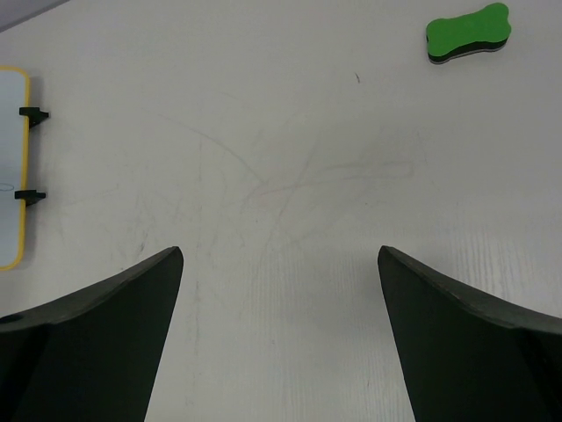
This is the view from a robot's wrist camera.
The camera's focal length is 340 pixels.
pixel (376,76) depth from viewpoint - 37.9 cm
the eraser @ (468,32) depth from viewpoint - 33.7 cm
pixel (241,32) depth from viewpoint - 46.5 cm
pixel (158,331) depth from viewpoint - 12.5 cm
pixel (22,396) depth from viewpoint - 6.3 cm
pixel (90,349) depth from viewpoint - 8.2 cm
